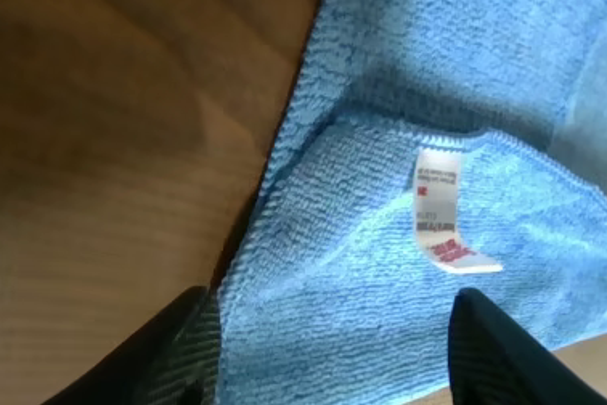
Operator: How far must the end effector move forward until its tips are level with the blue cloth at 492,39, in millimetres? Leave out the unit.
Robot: 100
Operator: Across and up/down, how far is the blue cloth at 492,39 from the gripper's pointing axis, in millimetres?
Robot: 55 to the right; 22 up
